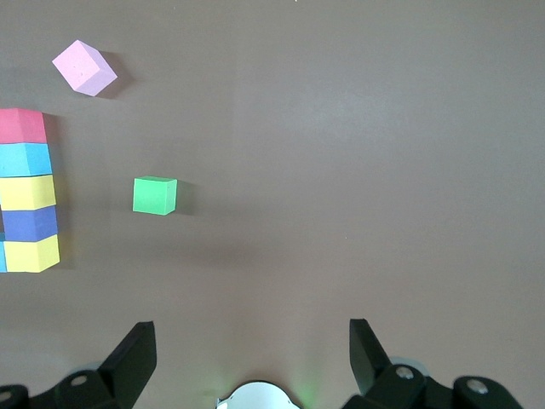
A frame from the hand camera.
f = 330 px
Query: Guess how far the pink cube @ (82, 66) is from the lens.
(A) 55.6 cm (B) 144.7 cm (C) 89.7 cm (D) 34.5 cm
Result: (A)
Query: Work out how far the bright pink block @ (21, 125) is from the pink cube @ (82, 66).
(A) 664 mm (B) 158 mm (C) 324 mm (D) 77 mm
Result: (B)
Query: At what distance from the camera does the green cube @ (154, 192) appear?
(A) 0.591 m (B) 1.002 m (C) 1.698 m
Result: (A)
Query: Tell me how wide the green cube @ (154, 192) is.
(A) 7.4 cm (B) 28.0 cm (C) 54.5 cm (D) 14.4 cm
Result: (A)
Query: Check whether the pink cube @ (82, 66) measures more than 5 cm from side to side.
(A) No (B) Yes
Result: (B)
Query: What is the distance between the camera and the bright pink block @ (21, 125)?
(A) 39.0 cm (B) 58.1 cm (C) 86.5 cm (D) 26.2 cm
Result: (B)
